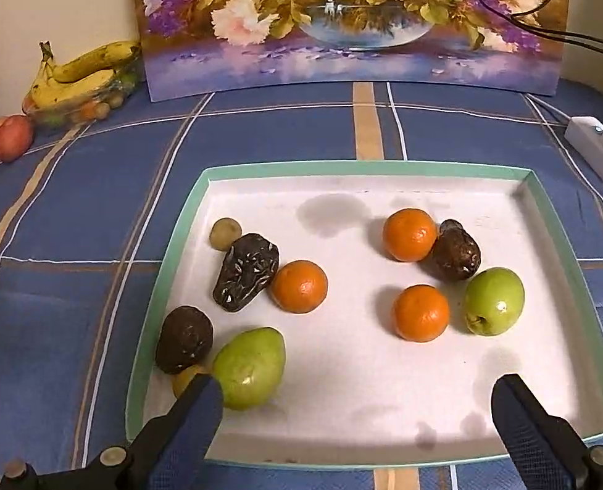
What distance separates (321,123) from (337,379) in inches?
10.89

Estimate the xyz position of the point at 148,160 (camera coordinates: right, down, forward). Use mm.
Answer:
(-174, -97, 396)

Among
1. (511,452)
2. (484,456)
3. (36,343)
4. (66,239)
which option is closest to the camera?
(511,452)

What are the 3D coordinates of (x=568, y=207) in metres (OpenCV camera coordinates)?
(0.246, -0.040, 0.288)

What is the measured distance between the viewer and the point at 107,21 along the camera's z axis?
0.48 metres

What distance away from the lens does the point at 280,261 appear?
0.28m

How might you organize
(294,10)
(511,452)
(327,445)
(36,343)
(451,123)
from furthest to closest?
(294,10) > (451,123) > (36,343) > (327,445) > (511,452)

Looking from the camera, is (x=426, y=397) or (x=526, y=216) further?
(x=526, y=216)

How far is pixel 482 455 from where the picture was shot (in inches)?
6.85

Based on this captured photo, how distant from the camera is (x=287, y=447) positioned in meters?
0.19

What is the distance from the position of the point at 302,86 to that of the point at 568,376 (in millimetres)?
446

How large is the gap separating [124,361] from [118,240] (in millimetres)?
125

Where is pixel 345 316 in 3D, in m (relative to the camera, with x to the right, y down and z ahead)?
(0.029, 0.047, 0.246)

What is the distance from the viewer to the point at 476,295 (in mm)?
209

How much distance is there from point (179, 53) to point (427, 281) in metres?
0.44

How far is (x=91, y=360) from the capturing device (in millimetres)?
245

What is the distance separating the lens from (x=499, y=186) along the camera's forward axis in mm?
302

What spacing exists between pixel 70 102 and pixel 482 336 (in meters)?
0.60

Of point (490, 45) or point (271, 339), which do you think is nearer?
point (271, 339)

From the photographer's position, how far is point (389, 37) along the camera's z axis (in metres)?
0.43

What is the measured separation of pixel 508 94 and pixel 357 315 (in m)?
0.41

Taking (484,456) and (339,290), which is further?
(339,290)

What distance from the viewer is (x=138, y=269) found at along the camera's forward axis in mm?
297
